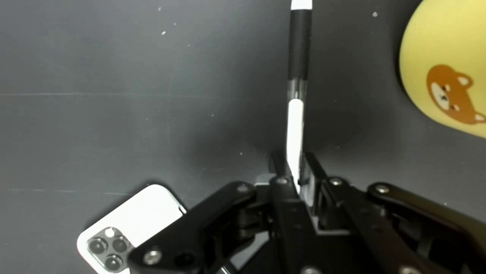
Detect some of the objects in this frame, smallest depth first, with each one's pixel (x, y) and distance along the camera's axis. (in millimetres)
1. yellow object with bear: [442, 56]; 117 mm
2. white smartphone: [106, 245]; 185 mm

